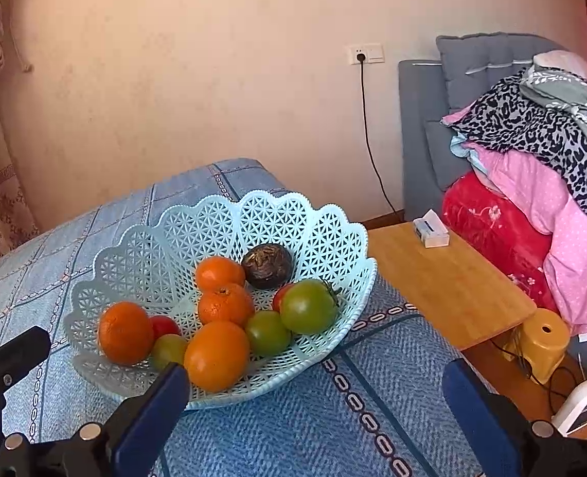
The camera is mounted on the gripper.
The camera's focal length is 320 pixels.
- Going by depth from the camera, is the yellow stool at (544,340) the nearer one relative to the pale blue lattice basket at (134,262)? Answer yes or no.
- no
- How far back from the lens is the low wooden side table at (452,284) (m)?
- 0.856 m
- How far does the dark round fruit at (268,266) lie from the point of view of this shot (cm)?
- 24.9 cm
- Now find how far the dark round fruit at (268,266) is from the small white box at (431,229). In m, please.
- 0.933 m
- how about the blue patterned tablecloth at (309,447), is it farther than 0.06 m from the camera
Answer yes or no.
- yes
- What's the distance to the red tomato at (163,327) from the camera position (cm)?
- 20.0 cm
